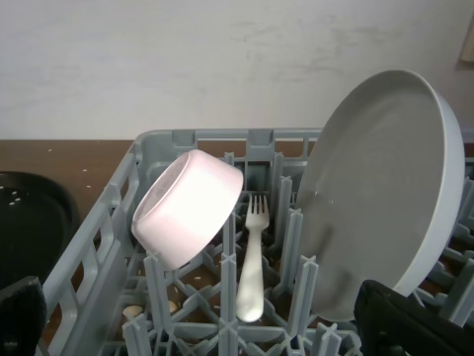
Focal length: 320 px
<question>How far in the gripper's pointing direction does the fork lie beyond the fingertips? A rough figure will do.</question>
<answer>12cm.</answer>
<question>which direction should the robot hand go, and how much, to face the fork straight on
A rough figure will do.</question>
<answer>4cm right and 12cm down.</answer>
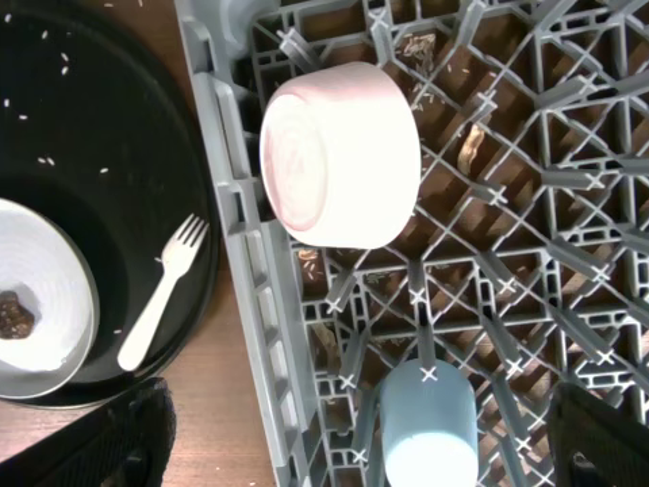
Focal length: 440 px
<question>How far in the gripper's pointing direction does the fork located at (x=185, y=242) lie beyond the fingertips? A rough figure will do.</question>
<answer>26cm.</answer>
